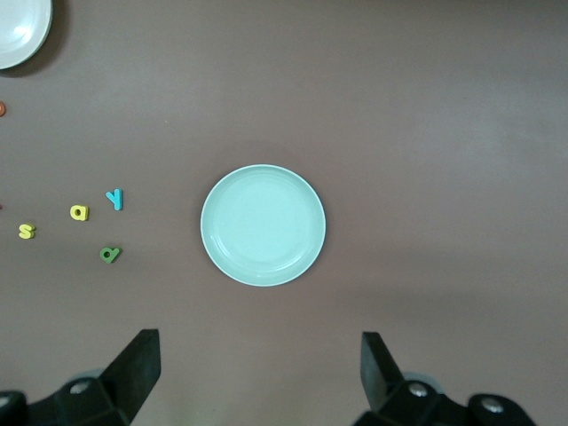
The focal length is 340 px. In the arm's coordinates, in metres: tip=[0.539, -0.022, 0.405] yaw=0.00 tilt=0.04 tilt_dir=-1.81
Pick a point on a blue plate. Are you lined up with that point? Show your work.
Blue plate: at (263, 217)
Spot straight below the gripper: (279, 214)
Gap right in the image ≈ -0.026 m
Gap up in the image ≈ -0.006 m
Image right, in the arm's axes = (cos(yaw), sin(yaw)) = (cos(0.00), sin(0.00)) = (1.000, 0.000)
Image up, in the arm's axes = (-sin(yaw), cos(yaw)) = (0.000, 1.000)
Move = gap right * image right + gap up * image up = -0.026 * (1.000, 0.000) + (-0.006) * (0.000, 1.000) = (-0.026, -0.006) m
New position = tip + move = (0.539, -0.022) + (-0.026, -0.006) = (0.513, -0.028) m
Length of the move = sqrt((-0.026)^2 + (-0.006)^2) = 0.027 m
Lined up (within 0.02 m)? 0.027 >= 0.02, so no
